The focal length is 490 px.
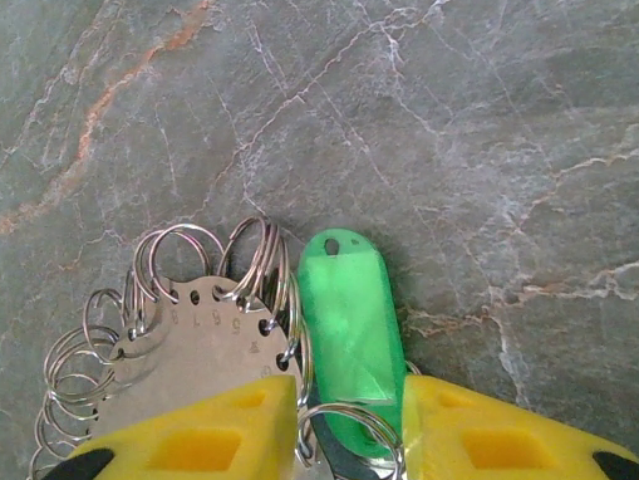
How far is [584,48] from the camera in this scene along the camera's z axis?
3.16 inches

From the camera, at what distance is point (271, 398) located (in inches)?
3.22

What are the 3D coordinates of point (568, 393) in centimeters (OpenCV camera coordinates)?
(4.4, 2.7, 8.5)

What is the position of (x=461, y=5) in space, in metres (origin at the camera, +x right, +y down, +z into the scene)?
(0.028, -0.047, 0.093)

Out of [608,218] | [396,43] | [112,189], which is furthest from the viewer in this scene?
[112,189]

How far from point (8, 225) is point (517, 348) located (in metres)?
0.221

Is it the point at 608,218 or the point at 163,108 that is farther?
the point at 163,108

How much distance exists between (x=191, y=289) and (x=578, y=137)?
0.331 ft

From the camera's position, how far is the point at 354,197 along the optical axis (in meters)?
0.111

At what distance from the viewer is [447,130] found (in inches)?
3.80

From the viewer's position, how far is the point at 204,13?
14.0 cm

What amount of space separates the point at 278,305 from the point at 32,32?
0.175 meters

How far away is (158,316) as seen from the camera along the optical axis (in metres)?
0.146

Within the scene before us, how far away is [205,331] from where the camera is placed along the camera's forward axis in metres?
0.132

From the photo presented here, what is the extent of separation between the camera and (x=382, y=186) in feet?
0.350

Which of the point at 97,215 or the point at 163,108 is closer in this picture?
the point at 163,108

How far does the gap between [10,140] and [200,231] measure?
13.3cm

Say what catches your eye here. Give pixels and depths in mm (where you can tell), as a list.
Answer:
- key (345,324): 105 mm
- keyring (182,349)
- bench (509,104): 89 mm
